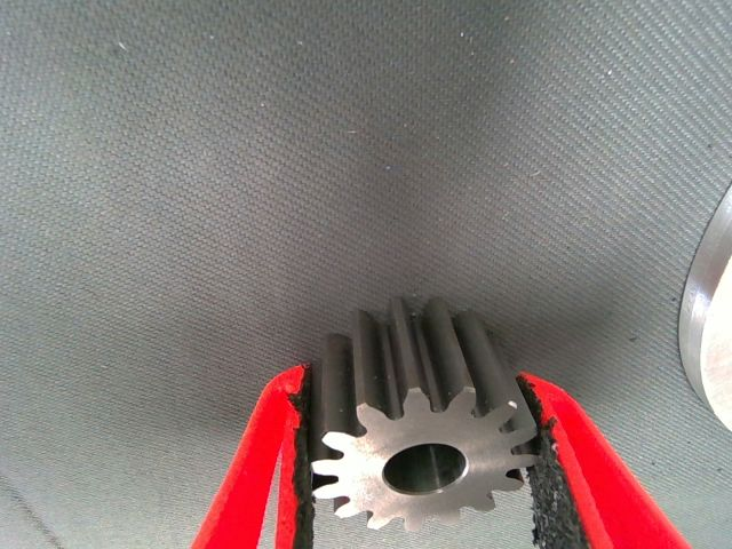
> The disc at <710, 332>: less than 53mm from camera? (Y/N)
N
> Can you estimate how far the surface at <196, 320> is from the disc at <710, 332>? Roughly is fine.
approx. 107mm
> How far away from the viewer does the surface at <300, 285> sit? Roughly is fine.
approx. 84mm
